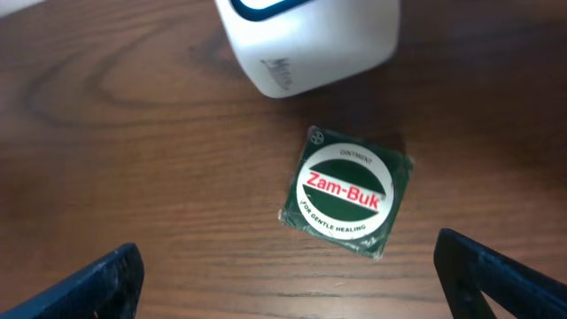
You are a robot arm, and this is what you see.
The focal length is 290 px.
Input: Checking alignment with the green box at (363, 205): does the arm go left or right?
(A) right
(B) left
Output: A
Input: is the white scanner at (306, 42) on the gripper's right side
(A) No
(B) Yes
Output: B
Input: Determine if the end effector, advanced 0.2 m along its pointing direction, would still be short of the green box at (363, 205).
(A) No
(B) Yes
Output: A
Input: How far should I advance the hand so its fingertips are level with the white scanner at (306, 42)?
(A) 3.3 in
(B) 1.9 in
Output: A
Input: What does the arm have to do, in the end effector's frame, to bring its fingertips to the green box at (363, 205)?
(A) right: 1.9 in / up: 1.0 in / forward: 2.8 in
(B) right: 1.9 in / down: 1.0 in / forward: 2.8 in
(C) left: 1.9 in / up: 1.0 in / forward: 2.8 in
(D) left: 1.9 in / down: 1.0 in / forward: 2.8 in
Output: B
